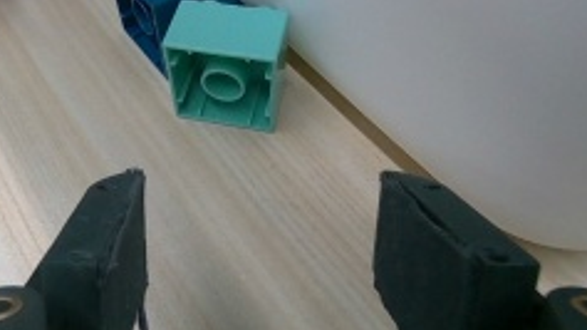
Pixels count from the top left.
**i need the depth for the mint-green square brick seen at column 224, row 43
(Unit: inches) No need to be exact. Don't use digits.**
Six inches.

**Does the mint-green square brick seen at column 224, row 43 measure less than 0.7 inches from side to side? Yes or no?**
No.

